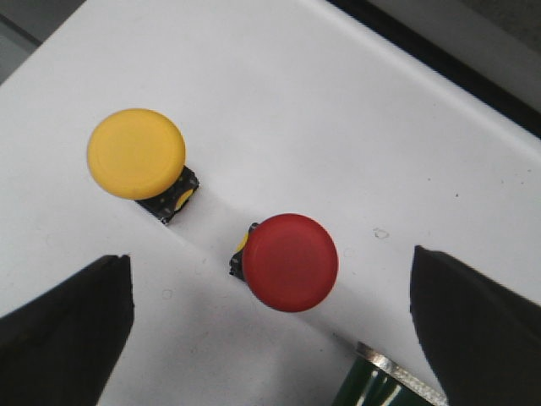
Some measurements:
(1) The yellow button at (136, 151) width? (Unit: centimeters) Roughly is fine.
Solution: Roughly 4 centimeters
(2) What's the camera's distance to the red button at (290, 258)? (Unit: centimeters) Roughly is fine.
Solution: Roughly 17 centimeters
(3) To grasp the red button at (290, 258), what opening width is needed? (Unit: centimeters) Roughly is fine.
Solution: Roughly 4 centimeters
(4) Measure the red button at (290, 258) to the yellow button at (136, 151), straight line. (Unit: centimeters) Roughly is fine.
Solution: Roughly 7 centimeters
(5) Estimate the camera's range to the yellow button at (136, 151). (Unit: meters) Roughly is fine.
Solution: Roughly 0.17 meters
